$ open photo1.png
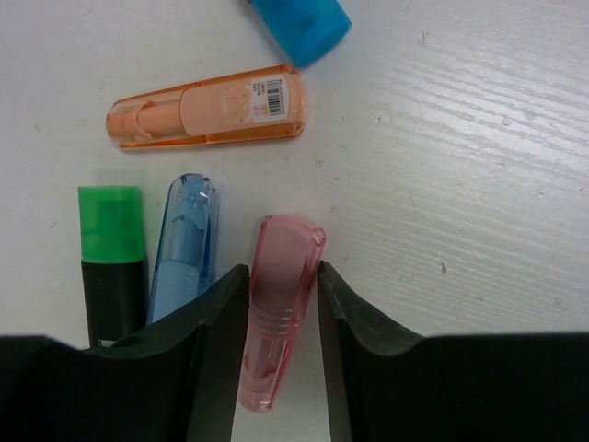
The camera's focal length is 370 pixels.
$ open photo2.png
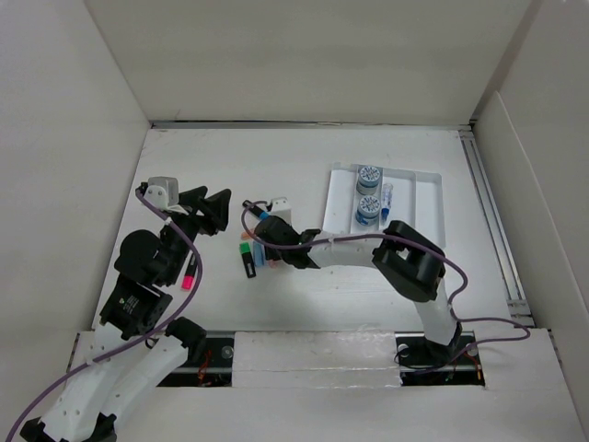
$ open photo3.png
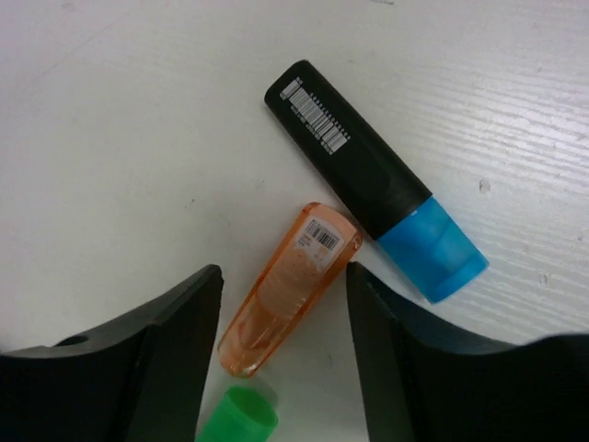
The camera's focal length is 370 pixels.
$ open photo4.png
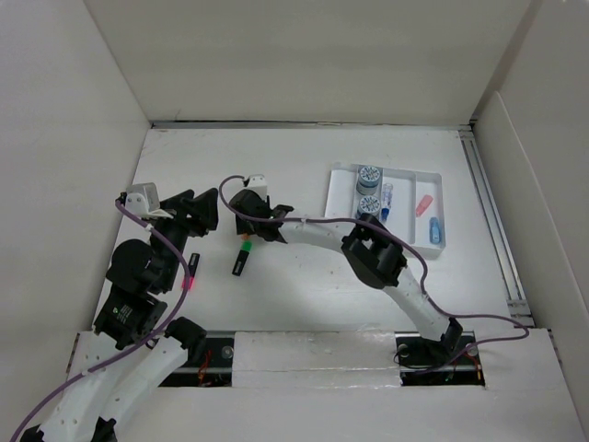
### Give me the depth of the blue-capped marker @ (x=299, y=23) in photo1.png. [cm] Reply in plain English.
It's 13.3 cm away.

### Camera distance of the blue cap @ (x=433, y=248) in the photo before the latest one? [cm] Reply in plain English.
12.9 cm.

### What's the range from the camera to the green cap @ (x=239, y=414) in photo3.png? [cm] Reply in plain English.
Looks like 15.3 cm.

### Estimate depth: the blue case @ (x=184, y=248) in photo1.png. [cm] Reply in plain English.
The camera is 14.9 cm from the blue case @ (x=184, y=248) in photo1.png.

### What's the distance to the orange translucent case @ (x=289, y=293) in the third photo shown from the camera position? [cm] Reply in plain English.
About 14.3 cm from the camera.

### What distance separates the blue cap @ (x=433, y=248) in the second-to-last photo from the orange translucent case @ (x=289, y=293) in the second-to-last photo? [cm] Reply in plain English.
About 5.6 cm, straight-line.

